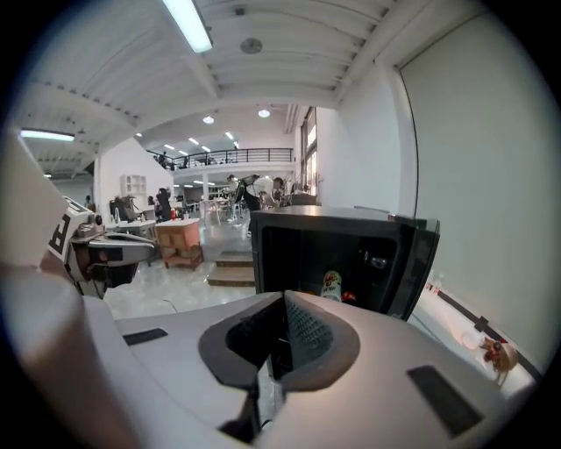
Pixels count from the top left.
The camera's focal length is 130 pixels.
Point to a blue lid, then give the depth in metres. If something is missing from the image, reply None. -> None
Where in the image do you see a can, and how far from the camera (in metres)? If something is missing from the image, reply None. -> (330, 285), 0.5 m
Give me the depth of the spot at (226, 286). Use metres. Round it. Reply in plain English. -> The distance between the lens and the spot at (226, 286) is 1.7 m.
what is distance of the spot at (181, 281) to the camera
Use metres. Round it. Reply in plain English. -> Measured from the camera, the spot at (181, 281) is 1.7 m away.
